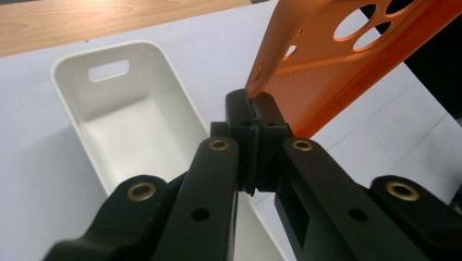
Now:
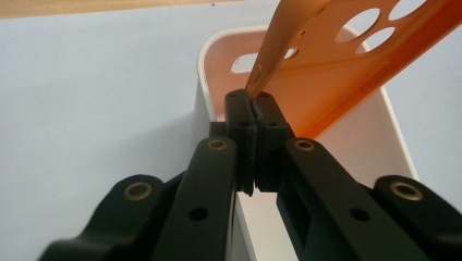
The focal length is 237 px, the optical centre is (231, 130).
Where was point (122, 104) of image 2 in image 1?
[21, 122]
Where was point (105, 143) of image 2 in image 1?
[10, 150]
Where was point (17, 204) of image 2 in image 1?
out of view
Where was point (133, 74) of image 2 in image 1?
[27, 99]
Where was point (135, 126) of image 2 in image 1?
[35, 135]
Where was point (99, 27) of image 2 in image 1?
out of view
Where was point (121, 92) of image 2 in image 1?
[19, 114]
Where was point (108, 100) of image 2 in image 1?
[8, 121]
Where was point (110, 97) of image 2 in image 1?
[9, 118]
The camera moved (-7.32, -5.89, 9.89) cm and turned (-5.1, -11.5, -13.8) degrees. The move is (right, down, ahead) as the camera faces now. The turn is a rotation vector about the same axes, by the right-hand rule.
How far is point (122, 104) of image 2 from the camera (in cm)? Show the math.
Match in image 1: (21, 122)
Lens distortion: small
Corrected for the turn = (21, 122) rotated by (5.1, 11.5, 13.8) degrees = (100, 65)
Shift in y = 65 - 104 = -39 px
Pixels from centre = 65 - 130 = -65 px
Depth = (focal length * move down - pixels from centre * move ahead) / shift = (237 * (-5.89) - (-65) * 9.89) / (-39) = (-1395.93 - (-642.85)) / (-39) = -753.08 / (-39) = 19.3 cm
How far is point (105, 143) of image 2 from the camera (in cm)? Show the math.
Match in image 1: (10, 150)
Lens distortion: small
Corrected for the turn = (10, 150) rotated by (5.1, 11.5, 13.8) degrees = (88, 87)
Shift in y = 87 - 143 = -56 px
Pixels from centre = 87 - 130 = -43 px
Depth = (focal length * move down - pixels from centre * move ahead) / shift = (237 * (-5.89) - (-43) * 9.89) / (-56) = (-1395.93 - (-425.27)) / (-56) = -970.66 / (-56) = 17.3 cm
